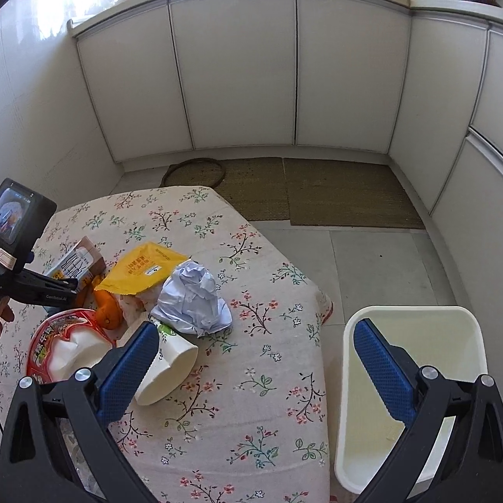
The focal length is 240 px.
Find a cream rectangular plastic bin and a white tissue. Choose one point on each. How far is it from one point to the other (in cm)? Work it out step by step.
Cream rectangular plastic bin: pixel (441, 337), depth ≈ 27.3 cm
White tissue: pixel (188, 305), depth ≈ 22.6 cm
Gap across the image ≈ 36.0 cm
Depth gap = 27.3 - 22.6 = 4.7 cm
Straight-line distance = √(gap across the image² + depth gap²) = √(36.0² + 4.7²) = 36.3 cm
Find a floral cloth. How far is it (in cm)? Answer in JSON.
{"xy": [241, 434], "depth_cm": 18.6}
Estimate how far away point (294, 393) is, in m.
0.210
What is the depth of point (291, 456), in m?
0.169
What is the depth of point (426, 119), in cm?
51.5
